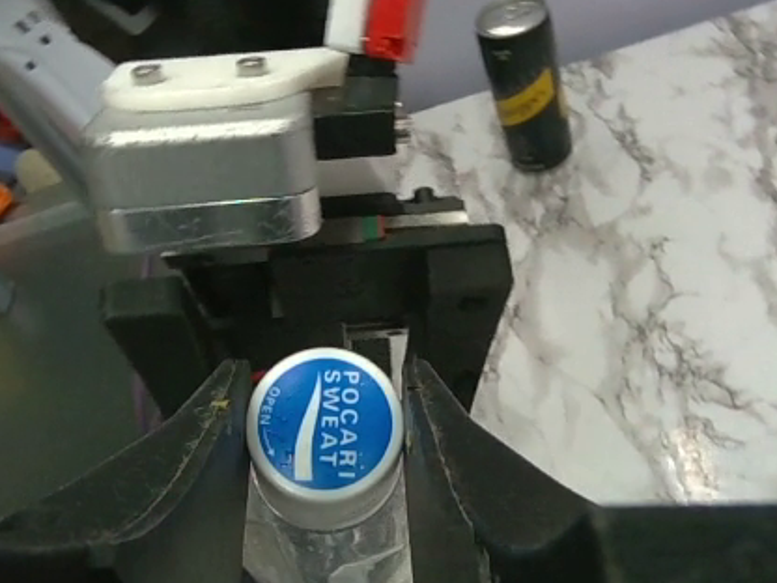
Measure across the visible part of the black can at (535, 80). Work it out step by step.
Physical size: about 5.2 cm
Opposite edges: (492, 91), (560, 75)
Apparent size = sqrt((560 - 492)^2 + (91 - 75)^2) = 70 px
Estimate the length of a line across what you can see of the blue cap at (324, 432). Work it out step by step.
Physical size: about 3.1 cm
Opposite edges: (324, 348), (324, 524)
Apparent size = 524 - 348 = 176 px
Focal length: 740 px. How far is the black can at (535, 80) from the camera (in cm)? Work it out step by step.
Distance = focal length * physical size / apparent size = 740 * 5.2 / 70 = 55.0 cm
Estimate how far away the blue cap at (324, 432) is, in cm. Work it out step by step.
Distance = focal length * physical size / apparent size = 740 * 3.1 / 176 = 13.0 cm
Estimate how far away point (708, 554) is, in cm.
3.3
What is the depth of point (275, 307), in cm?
21.6
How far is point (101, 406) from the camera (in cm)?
64.8
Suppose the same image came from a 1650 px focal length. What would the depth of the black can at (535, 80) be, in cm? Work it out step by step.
Distance = focal length * physical size / apparent size = 1650 * 5.2 / 70 = 122.6 cm
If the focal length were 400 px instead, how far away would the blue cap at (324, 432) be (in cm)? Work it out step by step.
Distance = focal length * physical size / apparent size = 400 * 3.1 / 176 = 7.0 cm
